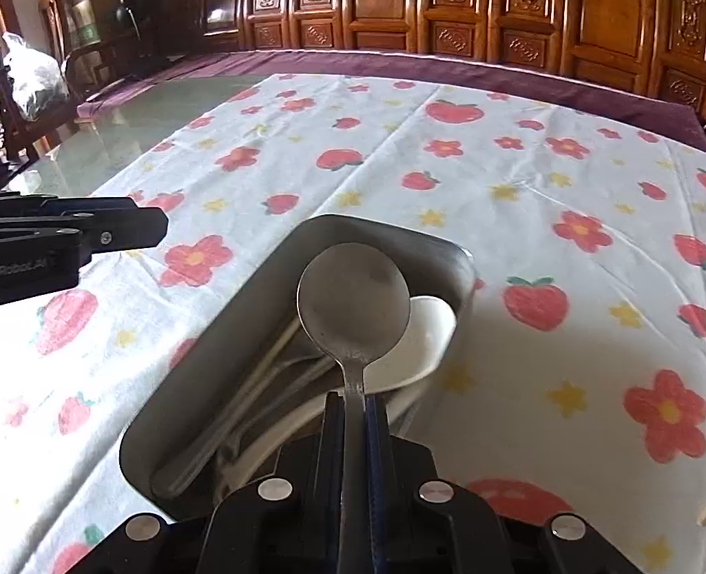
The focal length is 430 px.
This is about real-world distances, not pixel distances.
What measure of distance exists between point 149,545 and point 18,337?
1.230ft

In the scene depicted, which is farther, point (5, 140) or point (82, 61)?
point (82, 61)

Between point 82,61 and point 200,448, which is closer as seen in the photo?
point 200,448

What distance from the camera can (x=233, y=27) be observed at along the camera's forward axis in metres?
1.429

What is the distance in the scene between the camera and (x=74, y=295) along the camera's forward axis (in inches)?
13.41

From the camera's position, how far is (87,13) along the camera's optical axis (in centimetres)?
129.1

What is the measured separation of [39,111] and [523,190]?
6.059 ft

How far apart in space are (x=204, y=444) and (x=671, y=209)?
47.5 cm

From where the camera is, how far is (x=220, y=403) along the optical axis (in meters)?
0.243

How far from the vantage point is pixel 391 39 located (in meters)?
1.195

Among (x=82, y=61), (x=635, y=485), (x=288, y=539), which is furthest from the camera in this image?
(x=82, y=61)

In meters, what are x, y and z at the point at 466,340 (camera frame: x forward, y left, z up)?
(0.266, -0.073, -0.034)

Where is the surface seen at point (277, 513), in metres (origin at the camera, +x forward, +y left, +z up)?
(0.073, 0.015, -0.043)

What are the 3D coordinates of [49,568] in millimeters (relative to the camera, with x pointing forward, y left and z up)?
(166, 188, -170)

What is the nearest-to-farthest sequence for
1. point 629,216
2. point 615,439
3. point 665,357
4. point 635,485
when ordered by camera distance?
point 635,485, point 615,439, point 665,357, point 629,216

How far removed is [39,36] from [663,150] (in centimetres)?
231.7

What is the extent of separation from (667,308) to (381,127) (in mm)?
384

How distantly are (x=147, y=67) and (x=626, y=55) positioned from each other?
173.7 cm

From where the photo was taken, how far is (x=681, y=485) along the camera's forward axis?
0.172 m

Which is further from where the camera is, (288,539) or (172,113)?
(172,113)

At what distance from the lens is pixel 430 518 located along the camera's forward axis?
0.237 ft

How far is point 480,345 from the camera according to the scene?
0.263 metres

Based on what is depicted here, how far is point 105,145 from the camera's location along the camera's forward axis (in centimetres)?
61.5
